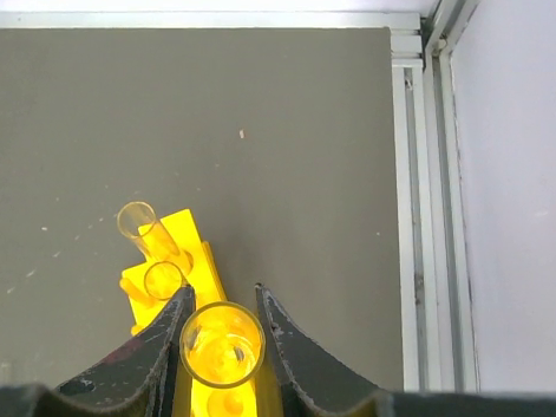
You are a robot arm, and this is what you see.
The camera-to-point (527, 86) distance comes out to 36cm.
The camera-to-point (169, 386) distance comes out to 9cm.
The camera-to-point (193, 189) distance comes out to 42cm.
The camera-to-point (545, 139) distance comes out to 33cm.
